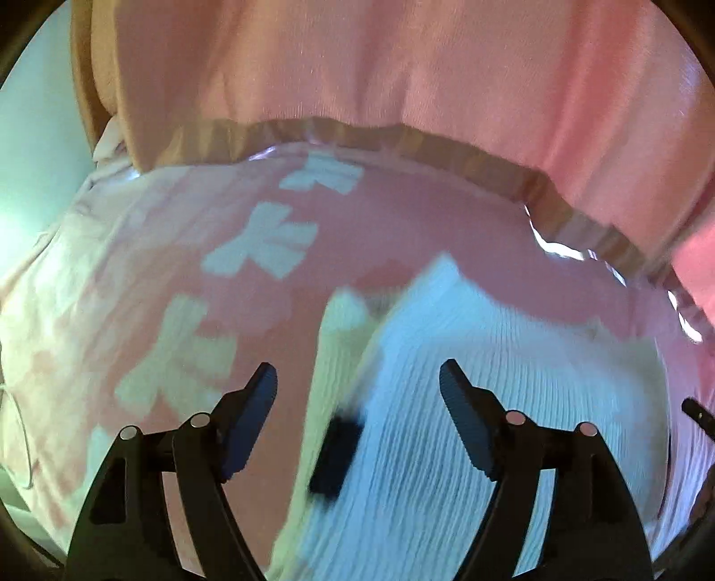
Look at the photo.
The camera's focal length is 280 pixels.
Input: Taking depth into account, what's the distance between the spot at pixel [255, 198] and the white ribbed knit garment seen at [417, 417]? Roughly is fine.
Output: 29cm
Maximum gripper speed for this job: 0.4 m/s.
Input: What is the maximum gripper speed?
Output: 0.4 m/s
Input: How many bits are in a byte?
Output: Eight bits
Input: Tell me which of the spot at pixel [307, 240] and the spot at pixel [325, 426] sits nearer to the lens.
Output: the spot at pixel [325, 426]
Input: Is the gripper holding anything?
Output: It doesn't appear to be gripping anything, as its fingers are open above the cloth.
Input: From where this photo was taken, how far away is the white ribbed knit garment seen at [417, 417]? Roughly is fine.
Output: 18cm
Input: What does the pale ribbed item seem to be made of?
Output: It seems to be made of soft ribbed knit fabric.
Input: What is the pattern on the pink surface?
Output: Pale bow-like shapes
